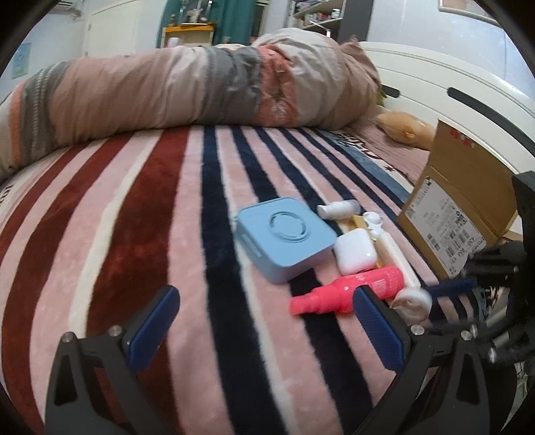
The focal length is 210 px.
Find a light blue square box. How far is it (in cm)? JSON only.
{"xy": [284, 238], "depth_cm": 18.3}
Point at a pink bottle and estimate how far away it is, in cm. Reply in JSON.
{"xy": [348, 291], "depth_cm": 15.2}
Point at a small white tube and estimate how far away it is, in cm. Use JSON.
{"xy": [338, 209], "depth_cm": 25.3}
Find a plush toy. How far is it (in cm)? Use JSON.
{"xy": [404, 129], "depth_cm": 44.8}
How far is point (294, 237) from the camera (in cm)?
18.7
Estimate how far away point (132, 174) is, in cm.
26.9
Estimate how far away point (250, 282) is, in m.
0.17
